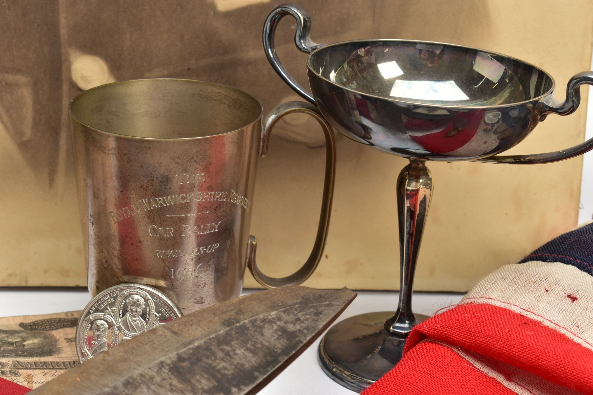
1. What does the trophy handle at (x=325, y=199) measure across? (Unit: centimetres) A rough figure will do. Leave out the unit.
4
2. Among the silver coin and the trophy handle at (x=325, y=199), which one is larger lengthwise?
trophy handle
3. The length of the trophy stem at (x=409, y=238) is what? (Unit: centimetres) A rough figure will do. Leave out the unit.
8
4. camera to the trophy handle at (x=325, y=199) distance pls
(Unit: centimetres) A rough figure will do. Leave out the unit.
46
